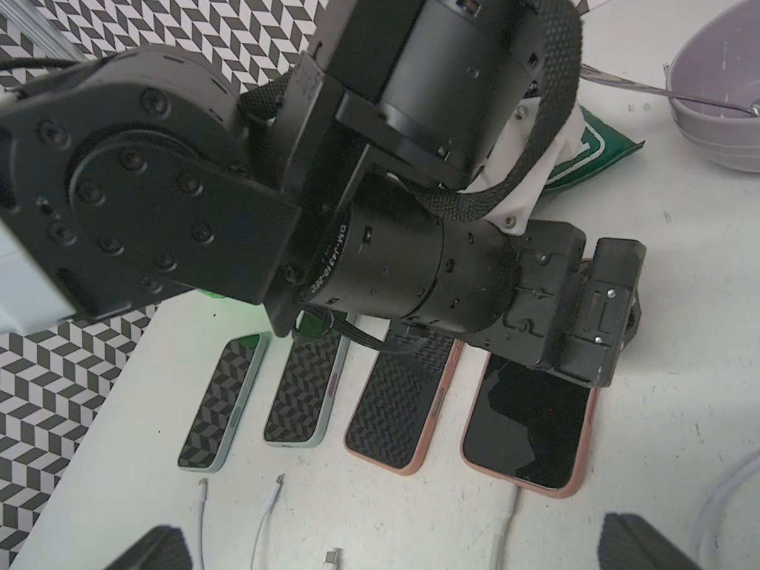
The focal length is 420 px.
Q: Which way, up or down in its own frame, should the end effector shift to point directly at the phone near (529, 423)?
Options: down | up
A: down
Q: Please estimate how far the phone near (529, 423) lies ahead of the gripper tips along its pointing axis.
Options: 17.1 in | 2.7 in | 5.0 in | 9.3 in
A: 5.0 in
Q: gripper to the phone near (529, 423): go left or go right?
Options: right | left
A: right
